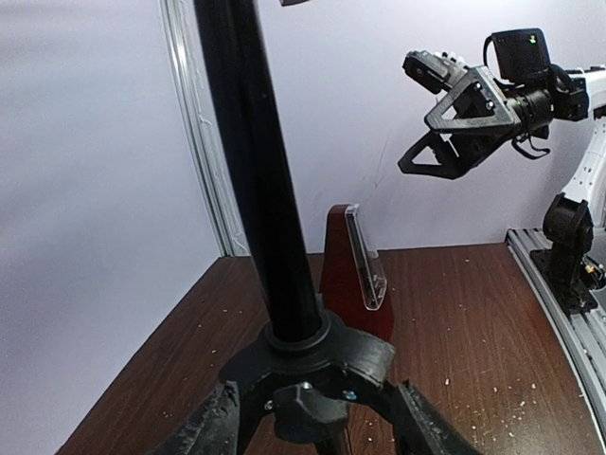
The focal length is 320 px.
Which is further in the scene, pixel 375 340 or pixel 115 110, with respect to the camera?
pixel 115 110

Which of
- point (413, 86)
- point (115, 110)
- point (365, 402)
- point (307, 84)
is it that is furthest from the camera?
point (307, 84)

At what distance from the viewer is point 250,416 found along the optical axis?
0.10 meters

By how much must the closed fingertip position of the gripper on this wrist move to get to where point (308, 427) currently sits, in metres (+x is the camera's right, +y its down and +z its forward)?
(-0.002, 0.007, -0.005)

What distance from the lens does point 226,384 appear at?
0.289 feet

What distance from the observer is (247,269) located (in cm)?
72.2

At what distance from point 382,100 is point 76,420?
31.98 inches

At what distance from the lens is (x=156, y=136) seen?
2.011ft

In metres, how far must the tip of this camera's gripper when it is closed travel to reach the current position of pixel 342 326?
0.03

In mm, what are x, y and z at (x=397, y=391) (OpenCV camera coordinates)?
(26, 47, 88)

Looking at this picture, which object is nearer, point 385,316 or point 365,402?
point 365,402

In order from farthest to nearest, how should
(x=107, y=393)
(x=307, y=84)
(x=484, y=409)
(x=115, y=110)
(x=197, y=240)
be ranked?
(x=197, y=240)
(x=307, y=84)
(x=115, y=110)
(x=107, y=393)
(x=484, y=409)

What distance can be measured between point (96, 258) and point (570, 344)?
75.2cm

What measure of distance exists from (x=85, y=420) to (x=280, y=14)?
850mm

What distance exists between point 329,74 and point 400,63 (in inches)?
5.88

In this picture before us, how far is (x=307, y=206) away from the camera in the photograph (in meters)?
0.76

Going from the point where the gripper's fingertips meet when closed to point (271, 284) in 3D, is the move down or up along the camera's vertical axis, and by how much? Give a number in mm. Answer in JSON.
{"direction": "up", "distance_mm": 37}

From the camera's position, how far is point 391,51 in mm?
564

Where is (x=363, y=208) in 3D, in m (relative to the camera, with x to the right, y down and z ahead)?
(0.117, -0.067, 0.728)

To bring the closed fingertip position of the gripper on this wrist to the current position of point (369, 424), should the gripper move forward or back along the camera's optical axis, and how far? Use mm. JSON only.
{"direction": "forward", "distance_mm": 230}

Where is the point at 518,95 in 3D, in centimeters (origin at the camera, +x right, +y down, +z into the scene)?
(22.7, -15.6, 27.7)

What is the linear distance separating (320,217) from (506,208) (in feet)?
1.46

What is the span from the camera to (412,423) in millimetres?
70

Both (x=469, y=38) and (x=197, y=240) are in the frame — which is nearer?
(x=469, y=38)

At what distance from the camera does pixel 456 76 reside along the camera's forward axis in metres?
0.28

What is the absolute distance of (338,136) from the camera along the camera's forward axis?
0.67m

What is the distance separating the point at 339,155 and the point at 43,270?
612 millimetres
